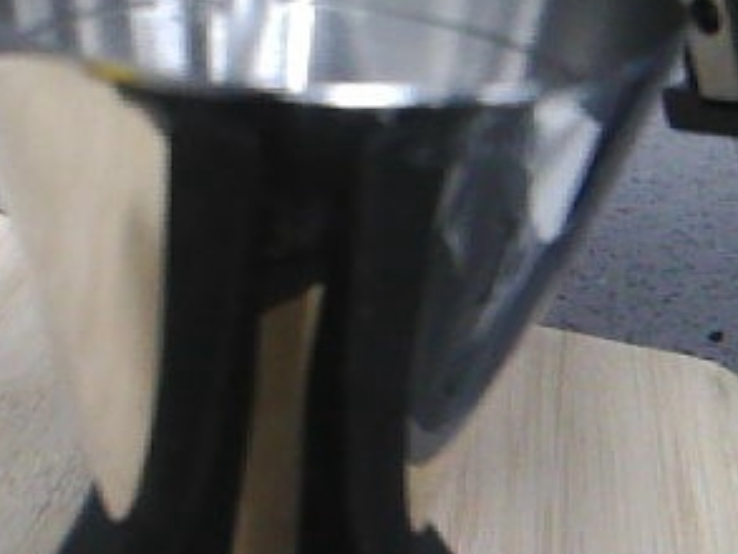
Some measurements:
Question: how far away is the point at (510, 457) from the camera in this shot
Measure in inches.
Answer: 9.8

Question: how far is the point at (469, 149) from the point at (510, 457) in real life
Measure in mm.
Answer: 185

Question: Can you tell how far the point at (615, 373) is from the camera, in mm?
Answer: 280

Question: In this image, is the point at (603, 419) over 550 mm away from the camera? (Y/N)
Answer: N

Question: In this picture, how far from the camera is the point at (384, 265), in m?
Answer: 0.072

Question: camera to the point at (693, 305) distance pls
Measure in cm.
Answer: 34.8

